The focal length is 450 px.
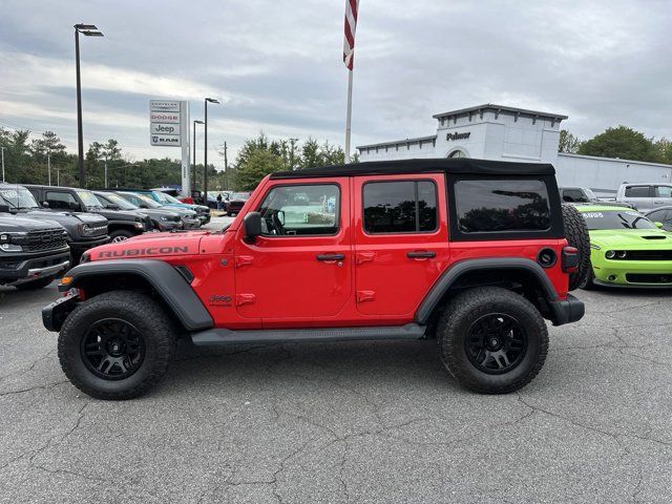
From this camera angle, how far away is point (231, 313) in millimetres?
3520

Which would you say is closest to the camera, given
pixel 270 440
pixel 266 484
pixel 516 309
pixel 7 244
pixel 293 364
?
pixel 266 484

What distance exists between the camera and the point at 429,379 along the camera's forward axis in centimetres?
383

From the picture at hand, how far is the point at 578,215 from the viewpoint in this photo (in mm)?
4055

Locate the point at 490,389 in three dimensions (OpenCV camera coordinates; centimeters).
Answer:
(120, 106, 350)

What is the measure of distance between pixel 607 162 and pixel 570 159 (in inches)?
177

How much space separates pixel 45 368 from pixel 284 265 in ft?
8.25

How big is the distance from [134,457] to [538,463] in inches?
94.1

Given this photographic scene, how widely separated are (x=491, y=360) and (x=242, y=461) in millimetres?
2026

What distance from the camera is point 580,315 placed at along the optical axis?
365 cm

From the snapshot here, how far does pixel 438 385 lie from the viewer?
3709mm

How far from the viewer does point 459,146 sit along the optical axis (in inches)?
1271

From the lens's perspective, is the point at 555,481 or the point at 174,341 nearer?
the point at 555,481

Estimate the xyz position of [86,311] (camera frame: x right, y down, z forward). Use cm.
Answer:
(-187, 45, 340)

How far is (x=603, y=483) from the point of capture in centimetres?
246

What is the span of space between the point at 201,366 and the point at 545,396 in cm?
292

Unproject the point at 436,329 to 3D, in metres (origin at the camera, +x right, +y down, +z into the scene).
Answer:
(0.83, 0.64, 3.74)

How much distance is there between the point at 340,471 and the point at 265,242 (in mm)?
1718

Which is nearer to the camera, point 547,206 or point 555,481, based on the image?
point 555,481

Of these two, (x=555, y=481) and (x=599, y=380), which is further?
(x=599, y=380)

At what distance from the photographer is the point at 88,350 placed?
349 centimetres

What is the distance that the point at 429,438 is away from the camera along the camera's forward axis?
9.57 ft

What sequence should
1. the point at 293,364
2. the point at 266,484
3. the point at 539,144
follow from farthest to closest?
the point at 539,144, the point at 293,364, the point at 266,484
